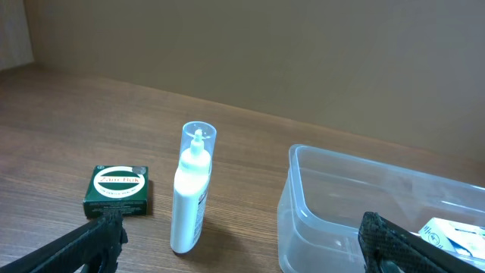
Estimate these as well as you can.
[request] From which side should air be blown at the container at (x=341, y=185) to move it away from the photo's middle, right or left?
[reply] left
[request] If I poke the container at (x=341, y=185) on its left side, will it slide toward the centre of the photo?
[reply] no
